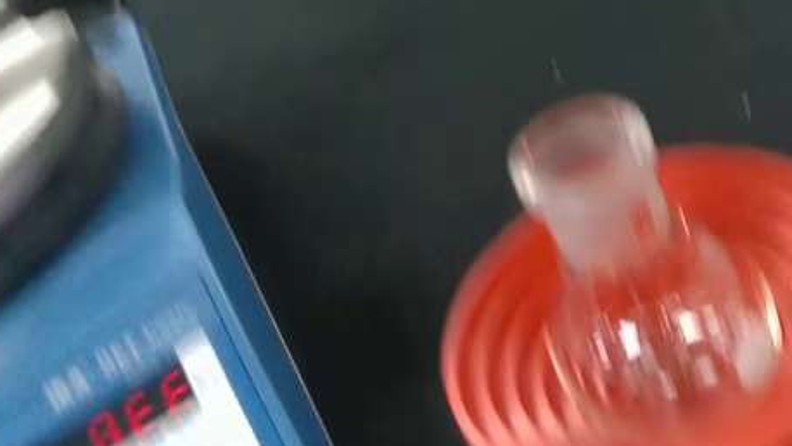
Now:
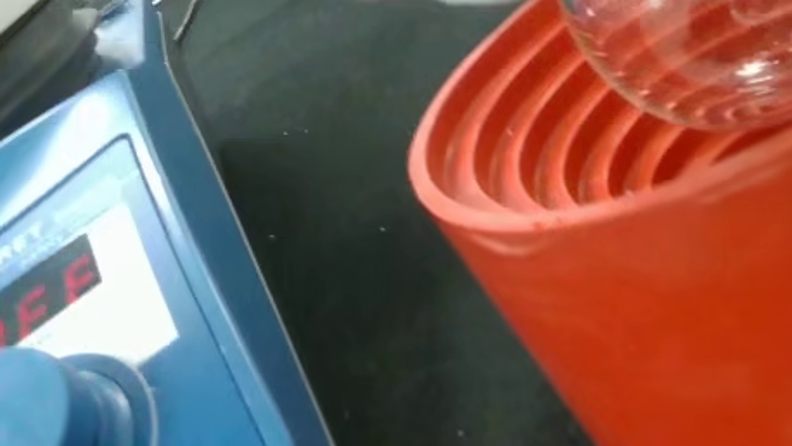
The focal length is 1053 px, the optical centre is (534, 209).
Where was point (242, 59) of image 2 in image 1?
[200, 21]
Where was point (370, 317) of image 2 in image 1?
[368, 379]
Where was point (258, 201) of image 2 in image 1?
[248, 219]
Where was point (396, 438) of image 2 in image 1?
out of view
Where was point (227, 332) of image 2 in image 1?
out of view
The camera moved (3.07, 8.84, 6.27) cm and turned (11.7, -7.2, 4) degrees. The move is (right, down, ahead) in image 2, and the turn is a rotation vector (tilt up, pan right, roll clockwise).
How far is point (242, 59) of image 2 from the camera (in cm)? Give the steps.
In image 1: (200, 21)
Lens distortion: small
Without the rotation = (200, 21) rotated by (-11.7, 7.2, -4) degrees = (340, 259)
Shift in y = 259 − 59 = 200 px
Pixels from centre = 259 − 209 = 50 px
Depth = (focal length × move down − pixels from centre × move ahead) ÷ shift = (1053 × 8.84 − 50 × 6.27) ÷ 200 = (9308.52 − 313.5) ÷ 200 = 8995.02 ÷ 200 = 45.0 cm
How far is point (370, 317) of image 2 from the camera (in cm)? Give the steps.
In image 1: (368, 379)
Lens distortion: small
Without the rotation = (368, 379) rotated by (-11.7, 7.2, -4) degrees = (517, 614)
Shift in y = 614 − 317 = 297 px
Pixels from centre = 614 − 209 = 405 px
Depth = (focal length × move down − pixels from centre × move ahead) ÷ shift = (1053 × 8.84 − 405 × 6.27) ÷ 297 = (9308.52 − 2539.35) ÷ 297 = 6769.17 ÷ 297 = 22.8 cm
